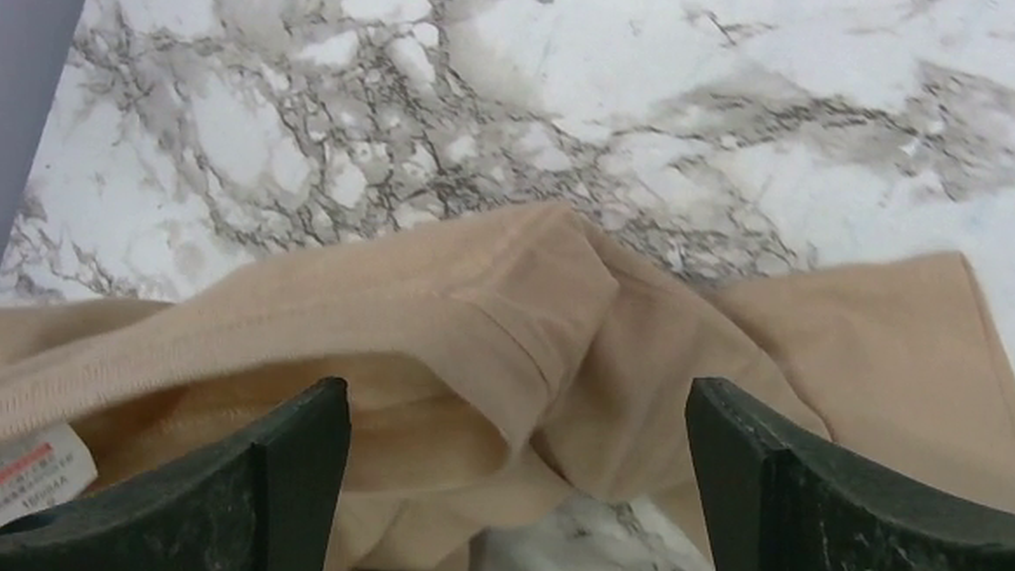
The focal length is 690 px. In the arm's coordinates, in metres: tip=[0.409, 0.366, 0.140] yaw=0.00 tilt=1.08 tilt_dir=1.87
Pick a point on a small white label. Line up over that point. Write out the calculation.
Small white label: pixel (42, 469)
Spot straight below the gripper: (636, 389)
Error right in the picture ≈ -0.099 m
Error up in the picture ≈ -0.017 m
Picture right, in the arm's axes = (cos(yaw), sin(yaw)) = (cos(0.00), sin(0.00)) = (1.000, 0.000)
Picture up, in the arm's axes = (-sin(yaw), cos(yaw)) = (0.000, 1.000)
Move = error right * picture right + error up * picture up = -0.099 * (1.000, 0.000) + (-0.017) * (0.000, 1.000) = (-0.099, -0.017) m
Goal = tip + move = (0.409, 0.366) + (-0.099, -0.017) = (0.310, 0.349) m
Distance to move = sqrt((-0.099)^2 + (-0.017)^2) = 0.100 m
Lined up before the move (within 0.02 m)? 0.100 >= 0.02, so no
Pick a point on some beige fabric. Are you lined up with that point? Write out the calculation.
Beige fabric: pixel (517, 356)
Spot straight below the gripper: (636, 389)
Error right in the picture ≈ -0.009 m
Error up in the picture ≈ 0.008 m
Picture right, in the arm's axes = (cos(yaw), sin(yaw)) = (cos(0.00), sin(0.00)) = (1.000, 0.000)
Picture up, in the arm's axes = (-sin(yaw), cos(yaw)) = (0.000, 1.000)
Move = error right * picture right + error up * picture up = -0.009 * (1.000, 0.000) + 0.008 * (0.000, 1.000) = (-0.009, 0.008) m
Goal = tip + move = (0.409, 0.366) + (-0.009, 0.008) = (0.400, 0.374) m
Distance to move = sqrt((-0.009)^2 + 0.008^2) = 0.012 m
Lined up (within 0.02 m)? 0.012 < 0.02, so yes
